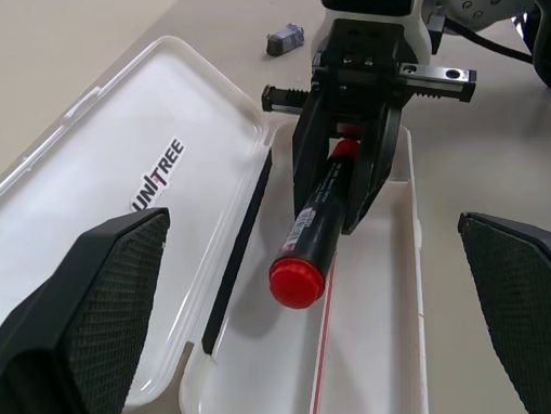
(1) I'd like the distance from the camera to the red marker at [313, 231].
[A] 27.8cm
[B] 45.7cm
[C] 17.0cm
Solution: [C] 17.0cm
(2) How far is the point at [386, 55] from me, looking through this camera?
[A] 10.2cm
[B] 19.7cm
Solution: [B] 19.7cm
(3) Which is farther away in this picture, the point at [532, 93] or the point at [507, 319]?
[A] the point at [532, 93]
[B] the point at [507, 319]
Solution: [A] the point at [532, 93]
